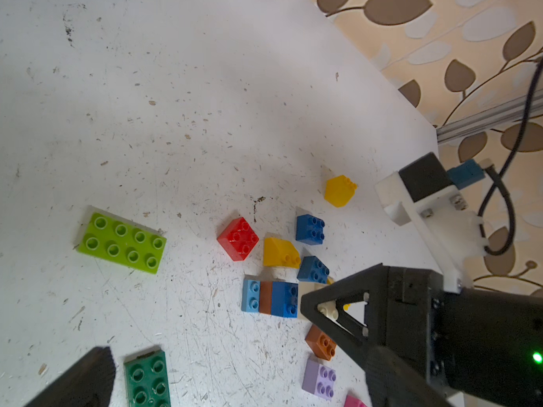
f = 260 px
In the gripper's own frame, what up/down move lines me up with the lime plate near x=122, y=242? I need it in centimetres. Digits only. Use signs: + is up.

-3.1

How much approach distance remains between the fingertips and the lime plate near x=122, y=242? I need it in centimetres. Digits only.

12.2

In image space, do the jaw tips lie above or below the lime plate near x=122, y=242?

below

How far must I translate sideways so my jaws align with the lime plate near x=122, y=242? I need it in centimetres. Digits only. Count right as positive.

-9.7

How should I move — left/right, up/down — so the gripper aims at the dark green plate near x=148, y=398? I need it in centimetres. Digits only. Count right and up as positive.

-7.3, -13.0

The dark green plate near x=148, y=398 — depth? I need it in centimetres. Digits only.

21.0

